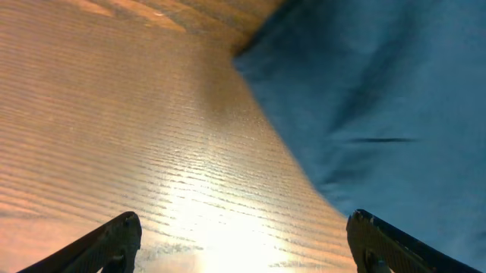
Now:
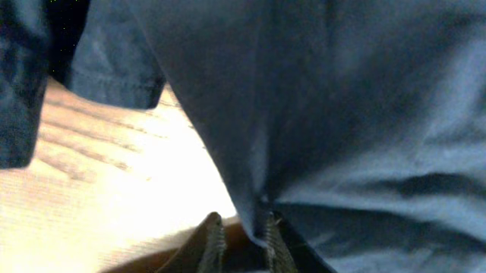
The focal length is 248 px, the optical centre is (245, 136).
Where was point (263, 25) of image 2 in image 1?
out of view
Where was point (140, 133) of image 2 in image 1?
out of view
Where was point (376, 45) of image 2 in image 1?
out of view
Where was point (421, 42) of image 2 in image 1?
out of view
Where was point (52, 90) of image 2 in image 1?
out of view
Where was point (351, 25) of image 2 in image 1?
out of view
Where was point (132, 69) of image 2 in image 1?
out of view
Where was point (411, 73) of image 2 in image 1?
out of view
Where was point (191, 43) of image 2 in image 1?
out of view
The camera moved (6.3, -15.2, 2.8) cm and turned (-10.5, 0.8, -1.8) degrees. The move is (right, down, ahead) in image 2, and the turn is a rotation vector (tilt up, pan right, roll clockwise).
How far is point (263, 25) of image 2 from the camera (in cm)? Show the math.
Same point in image 1: out of view, so can't triangulate
Depth by eye ≈ 12.9 cm
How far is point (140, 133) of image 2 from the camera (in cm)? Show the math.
Same point in image 1: out of view, so can't triangulate
Depth by eye ≈ 14.8 cm
